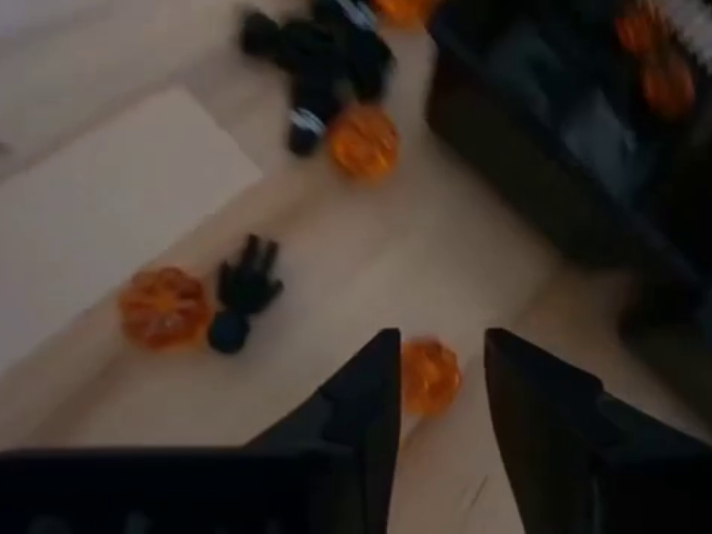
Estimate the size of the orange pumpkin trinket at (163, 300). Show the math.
Actual size ≈ 2.3 cm
Edge pixels: (158, 270), (171, 348)
Apparent size = sqrt((171 - 158)^2 + (348 - 270)^2) = 79 px
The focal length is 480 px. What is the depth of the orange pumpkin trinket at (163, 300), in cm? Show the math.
Depth = focal length * actual size / apparent size = 480 * 2.3 / 79 = 14.0 cm
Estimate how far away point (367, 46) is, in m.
0.171
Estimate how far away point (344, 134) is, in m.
0.163
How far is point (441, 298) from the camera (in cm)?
16.9
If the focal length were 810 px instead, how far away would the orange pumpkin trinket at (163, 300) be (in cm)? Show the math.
Depth = focal length * actual size / apparent size = 810 * 2.3 / 79 = 23.6 cm
